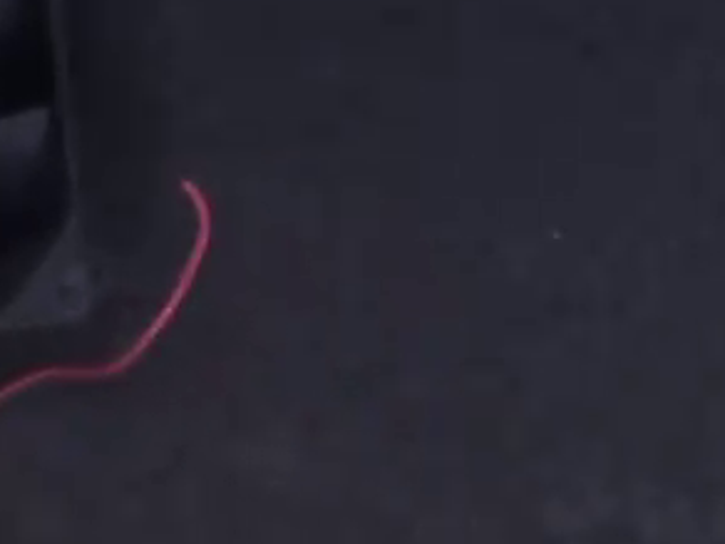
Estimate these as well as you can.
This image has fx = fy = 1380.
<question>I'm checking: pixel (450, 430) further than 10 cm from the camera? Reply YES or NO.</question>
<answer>YES</answer>
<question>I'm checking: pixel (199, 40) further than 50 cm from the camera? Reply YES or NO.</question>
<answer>NO</answer>
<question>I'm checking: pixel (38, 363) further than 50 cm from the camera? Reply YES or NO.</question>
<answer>NO</answer>
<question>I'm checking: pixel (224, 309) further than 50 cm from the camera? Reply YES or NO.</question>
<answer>NO</answer>
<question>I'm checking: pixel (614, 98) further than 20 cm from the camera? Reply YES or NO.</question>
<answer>YES</answer>
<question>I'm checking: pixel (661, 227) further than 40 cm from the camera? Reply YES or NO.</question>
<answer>NO</answer>
